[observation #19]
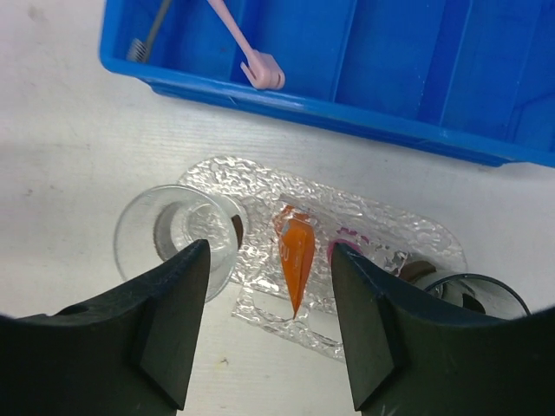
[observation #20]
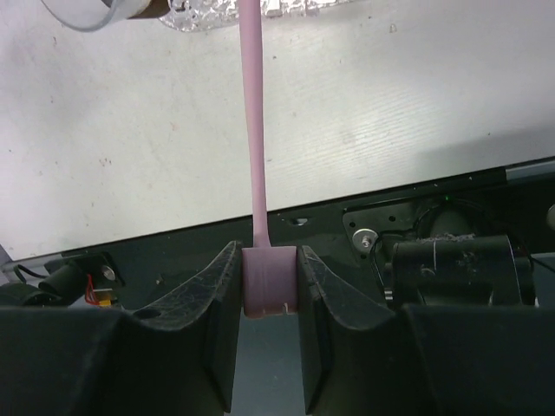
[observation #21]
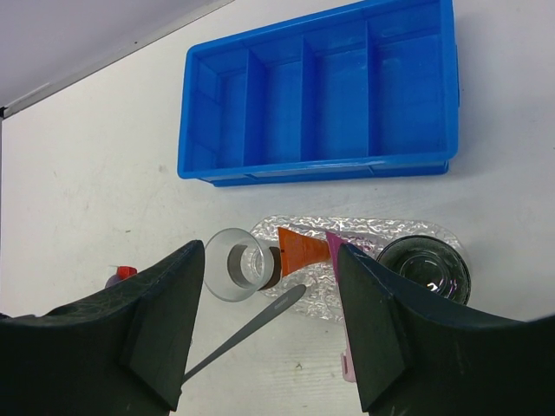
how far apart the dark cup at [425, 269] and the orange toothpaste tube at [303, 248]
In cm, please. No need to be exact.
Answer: approx. 14 cm
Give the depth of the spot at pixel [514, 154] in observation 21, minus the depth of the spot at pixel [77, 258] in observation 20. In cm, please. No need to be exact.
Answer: -22 cm
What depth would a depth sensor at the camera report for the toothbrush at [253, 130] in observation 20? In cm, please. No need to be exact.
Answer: approx. 15 cm
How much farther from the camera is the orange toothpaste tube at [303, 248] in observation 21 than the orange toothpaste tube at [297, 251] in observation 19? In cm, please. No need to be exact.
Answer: 15 cm
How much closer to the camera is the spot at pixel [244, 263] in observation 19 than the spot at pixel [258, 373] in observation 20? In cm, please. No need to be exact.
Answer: 23 cm
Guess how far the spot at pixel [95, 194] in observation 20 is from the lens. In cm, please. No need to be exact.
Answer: approx. 50 cm
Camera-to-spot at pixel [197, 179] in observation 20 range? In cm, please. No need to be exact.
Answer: approx. 41 cm
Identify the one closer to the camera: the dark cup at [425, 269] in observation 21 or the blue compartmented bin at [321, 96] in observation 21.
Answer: the dark cup
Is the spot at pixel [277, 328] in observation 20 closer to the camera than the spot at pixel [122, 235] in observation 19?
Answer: nope
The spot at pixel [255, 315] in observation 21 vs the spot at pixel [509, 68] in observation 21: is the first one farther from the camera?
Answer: yep
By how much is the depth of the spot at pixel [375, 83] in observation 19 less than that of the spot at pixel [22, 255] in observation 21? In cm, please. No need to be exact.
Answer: 42 cm
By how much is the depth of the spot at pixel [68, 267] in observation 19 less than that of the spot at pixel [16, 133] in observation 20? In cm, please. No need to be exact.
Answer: 16 cm
